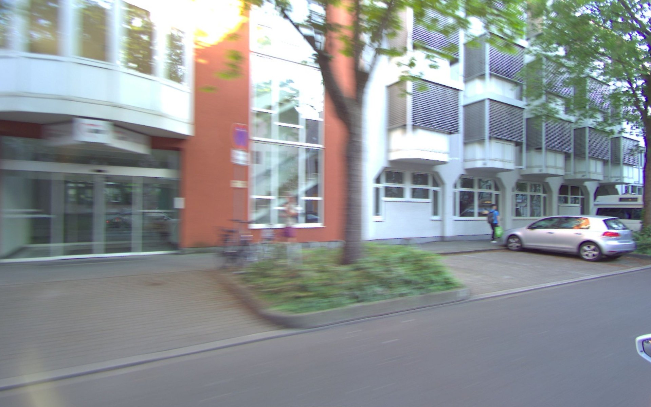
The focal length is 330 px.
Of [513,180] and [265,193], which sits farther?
[513,180]

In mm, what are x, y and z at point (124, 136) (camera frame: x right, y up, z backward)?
(-5211, 1679, -8727)

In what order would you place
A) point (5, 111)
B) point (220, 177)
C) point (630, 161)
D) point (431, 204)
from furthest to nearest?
point (630, 161) > point (431, 204) > point (220, 177) > point (5, 111)

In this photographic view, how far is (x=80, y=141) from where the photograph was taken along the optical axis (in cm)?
798

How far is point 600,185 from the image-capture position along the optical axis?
25.2m

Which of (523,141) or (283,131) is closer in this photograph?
(283,131)

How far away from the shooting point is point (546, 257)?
10916mm

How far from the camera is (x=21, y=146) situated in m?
10.4

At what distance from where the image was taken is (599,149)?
20.8 meters

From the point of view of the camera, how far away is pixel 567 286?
6993mm

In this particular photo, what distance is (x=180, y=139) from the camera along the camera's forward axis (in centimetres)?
996

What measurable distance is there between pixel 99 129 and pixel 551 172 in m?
21.1

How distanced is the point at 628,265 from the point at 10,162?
1699 centimetres

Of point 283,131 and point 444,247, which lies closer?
point 444,247

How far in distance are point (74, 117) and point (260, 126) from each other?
20.5ft

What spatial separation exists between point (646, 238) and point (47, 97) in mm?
18523

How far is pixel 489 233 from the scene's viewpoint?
50.5ft

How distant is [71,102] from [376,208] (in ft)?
34.4

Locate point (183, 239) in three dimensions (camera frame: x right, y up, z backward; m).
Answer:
(-4.23, -1.03, -10.01)

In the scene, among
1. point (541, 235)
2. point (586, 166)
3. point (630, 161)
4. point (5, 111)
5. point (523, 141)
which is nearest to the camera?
point (5, 111)

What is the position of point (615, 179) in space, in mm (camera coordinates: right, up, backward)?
(19657, 1579, -22534)

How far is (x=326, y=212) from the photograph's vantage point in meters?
12.5

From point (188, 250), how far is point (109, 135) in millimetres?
3663
